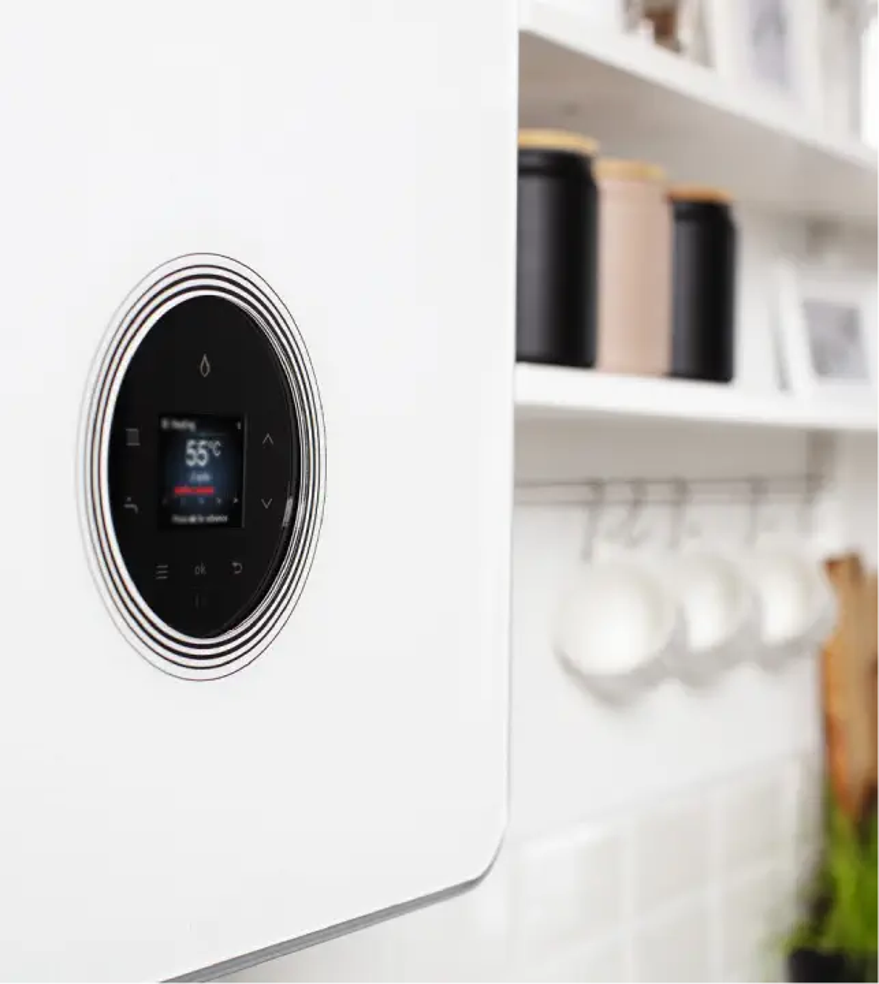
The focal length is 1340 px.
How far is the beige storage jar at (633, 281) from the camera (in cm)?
108.6
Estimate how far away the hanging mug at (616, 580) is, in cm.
128.6
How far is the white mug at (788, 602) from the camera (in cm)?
152.0
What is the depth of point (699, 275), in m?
1.21
